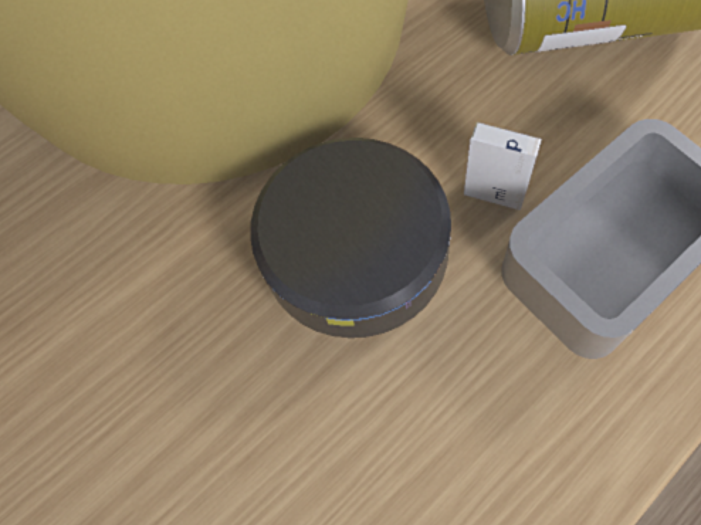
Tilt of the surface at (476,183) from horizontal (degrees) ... 90
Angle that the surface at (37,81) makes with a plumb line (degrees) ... 3
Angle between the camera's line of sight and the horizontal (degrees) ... 67
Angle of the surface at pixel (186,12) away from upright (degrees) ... 1
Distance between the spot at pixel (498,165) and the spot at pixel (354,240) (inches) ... 2.8
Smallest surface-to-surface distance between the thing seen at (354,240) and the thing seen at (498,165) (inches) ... 0.6
